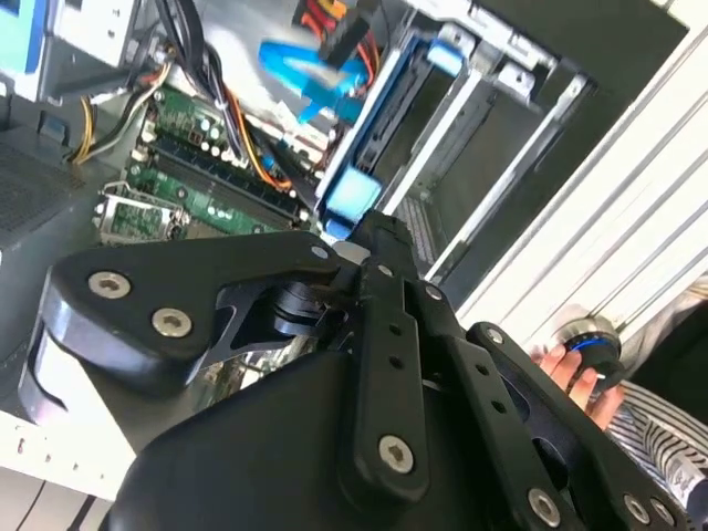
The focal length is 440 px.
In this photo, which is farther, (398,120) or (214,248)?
(398,120)

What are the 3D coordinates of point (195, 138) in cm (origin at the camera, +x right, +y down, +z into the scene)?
(-13.1, -10.3, 36.4)

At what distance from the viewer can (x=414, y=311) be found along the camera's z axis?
0.408 feet

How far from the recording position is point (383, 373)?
81 millimetres

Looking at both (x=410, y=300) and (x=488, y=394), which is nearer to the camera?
(x=488, y=394)

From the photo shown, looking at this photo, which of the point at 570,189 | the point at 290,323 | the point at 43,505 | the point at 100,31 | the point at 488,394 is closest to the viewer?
the point at 488,394

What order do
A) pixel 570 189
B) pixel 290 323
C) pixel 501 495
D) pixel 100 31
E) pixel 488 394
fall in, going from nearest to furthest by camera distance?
pixel 501 495 → pixel 488 394 → pixel 290 323 → pixel 100 31 → pixel 570 189

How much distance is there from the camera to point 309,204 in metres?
0.32

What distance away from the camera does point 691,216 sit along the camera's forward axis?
40.5cm

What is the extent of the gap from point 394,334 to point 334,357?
1.4 centimetres

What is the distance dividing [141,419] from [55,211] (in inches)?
12.47

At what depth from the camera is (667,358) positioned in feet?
2.35

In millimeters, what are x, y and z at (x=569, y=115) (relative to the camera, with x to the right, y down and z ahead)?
(102, -69, 204)

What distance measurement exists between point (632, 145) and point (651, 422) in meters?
0.49

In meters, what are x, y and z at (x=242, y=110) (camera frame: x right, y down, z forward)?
(-0.094, -0.131, 0.376)

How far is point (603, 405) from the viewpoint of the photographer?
0.47 meters

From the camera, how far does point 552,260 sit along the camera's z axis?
1.432 feet

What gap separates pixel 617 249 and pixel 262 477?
459 millimetres

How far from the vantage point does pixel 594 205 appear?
1.330 ft

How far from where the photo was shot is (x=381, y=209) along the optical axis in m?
0.25

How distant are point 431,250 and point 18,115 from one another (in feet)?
1.22

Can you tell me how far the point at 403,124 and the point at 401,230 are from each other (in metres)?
0.08

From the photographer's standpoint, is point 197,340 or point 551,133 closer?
point 197,340
